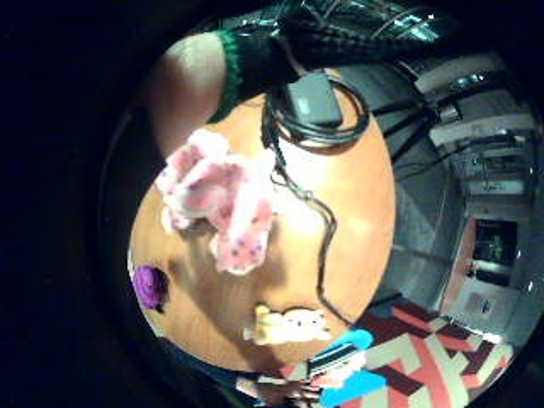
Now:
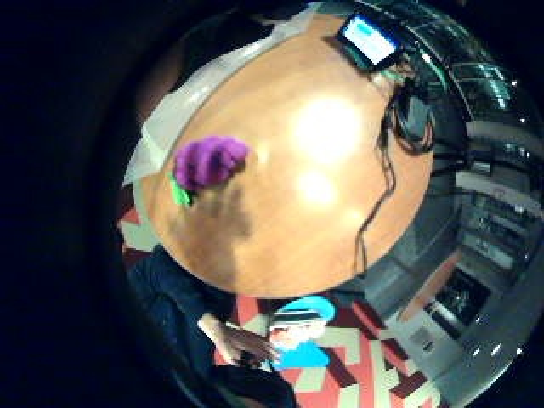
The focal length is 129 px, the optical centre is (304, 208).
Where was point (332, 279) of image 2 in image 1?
[311, 343]
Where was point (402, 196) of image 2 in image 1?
[360, 218]
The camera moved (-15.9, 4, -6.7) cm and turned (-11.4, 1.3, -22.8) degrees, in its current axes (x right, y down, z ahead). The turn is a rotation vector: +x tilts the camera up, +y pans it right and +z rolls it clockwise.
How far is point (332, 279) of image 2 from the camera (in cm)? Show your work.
Same point in image 1: (311, 343)
Lens distortion: too large to triangulate
Estimated depth ~ 28.9 cm
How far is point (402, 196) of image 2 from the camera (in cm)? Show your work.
Same point in image 1: (360, 218)
Lens distortion: too large to triangulate
Estimated depth ~ 26.4 cm
